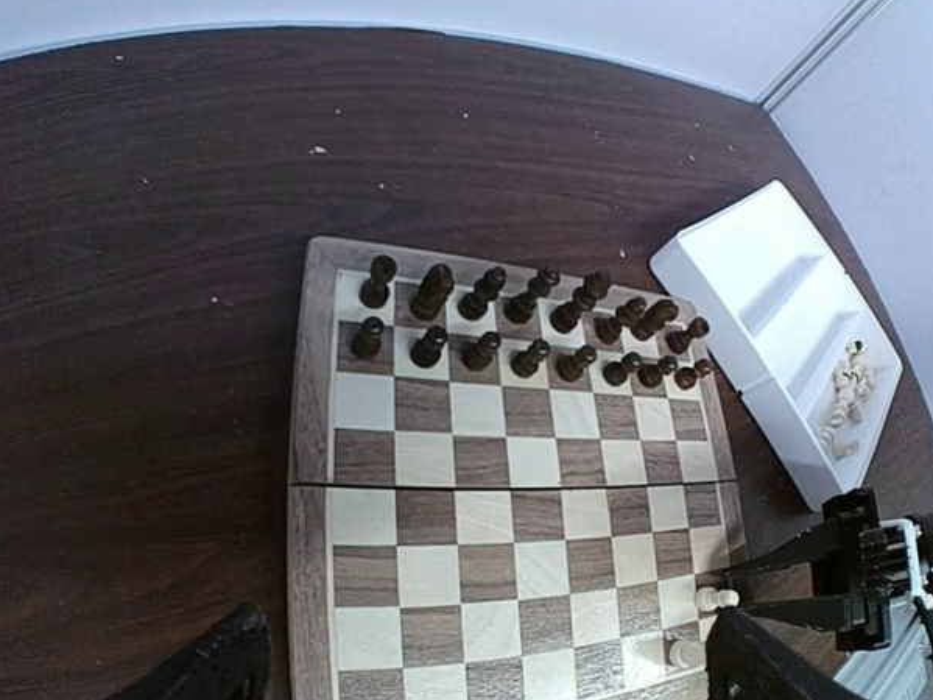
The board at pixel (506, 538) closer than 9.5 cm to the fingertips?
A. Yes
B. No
B
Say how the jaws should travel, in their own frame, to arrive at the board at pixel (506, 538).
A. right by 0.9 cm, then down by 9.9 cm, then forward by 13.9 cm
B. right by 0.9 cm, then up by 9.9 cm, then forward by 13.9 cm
A
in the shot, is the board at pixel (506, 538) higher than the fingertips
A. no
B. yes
B
